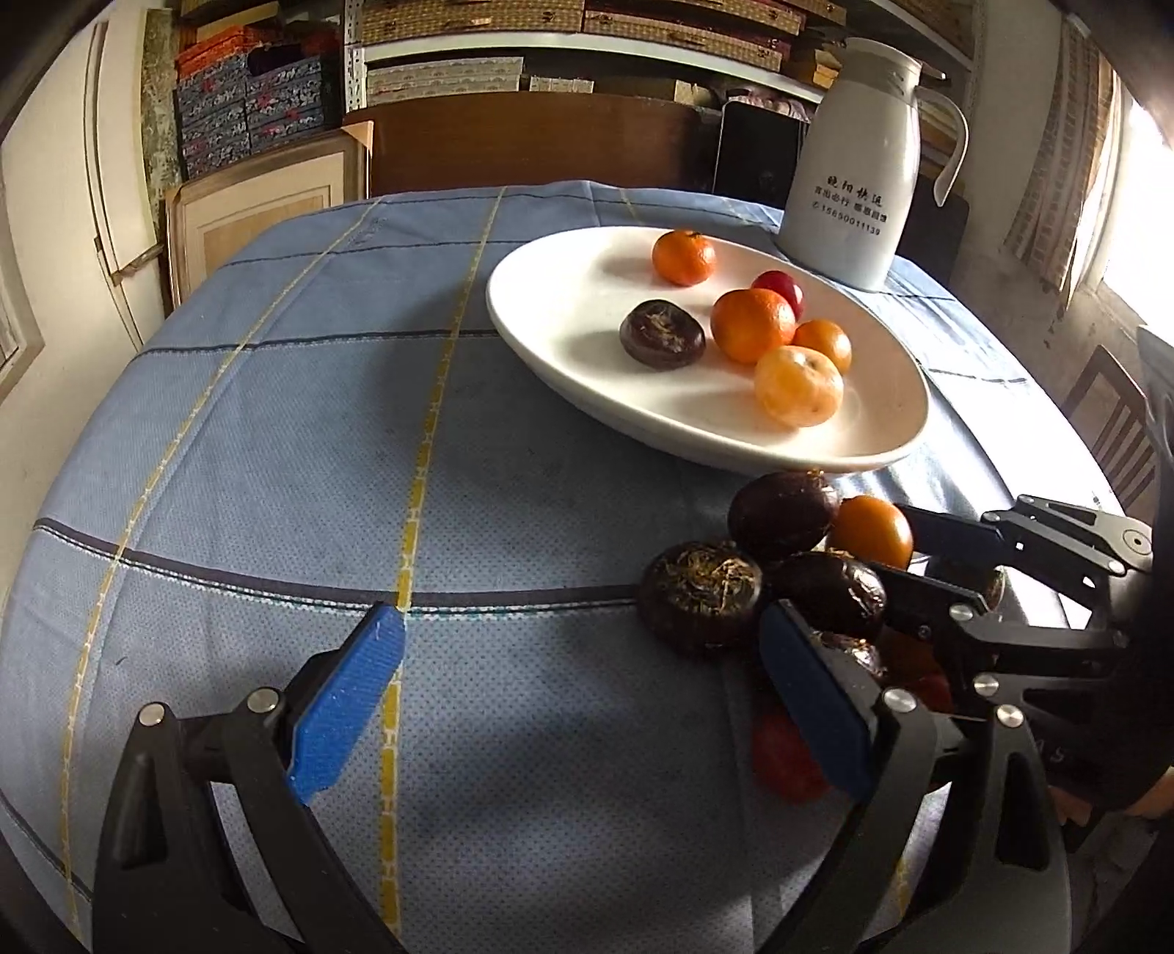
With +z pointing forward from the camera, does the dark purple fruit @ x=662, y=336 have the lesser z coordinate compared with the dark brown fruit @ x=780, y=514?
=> no
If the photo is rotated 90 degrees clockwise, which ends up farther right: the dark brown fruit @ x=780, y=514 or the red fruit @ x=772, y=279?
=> the red fruit
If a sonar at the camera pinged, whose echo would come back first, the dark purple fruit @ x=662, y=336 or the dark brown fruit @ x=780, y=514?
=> the dark brown fruit
